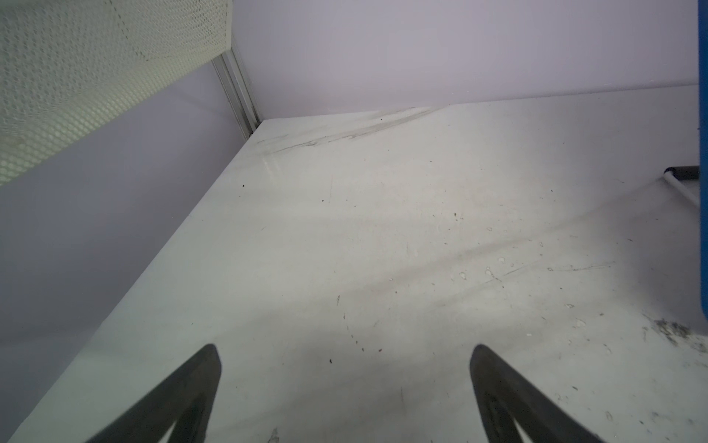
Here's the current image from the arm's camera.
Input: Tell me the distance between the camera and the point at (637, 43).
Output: The depth is 12.2 inches.
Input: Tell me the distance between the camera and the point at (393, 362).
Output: The depth is 6.2 inches.
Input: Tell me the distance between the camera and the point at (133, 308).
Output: The depth is 8.6 inches.
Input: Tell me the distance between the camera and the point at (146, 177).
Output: The depth is 11.6 inches.
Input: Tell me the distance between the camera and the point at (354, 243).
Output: The depth is 8.9 inches.
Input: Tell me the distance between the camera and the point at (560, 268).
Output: The depth is 7.1 inches.
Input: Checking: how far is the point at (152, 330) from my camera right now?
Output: Approximately 7.9 inches.
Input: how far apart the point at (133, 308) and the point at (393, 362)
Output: Best guess: 8.9 inches.
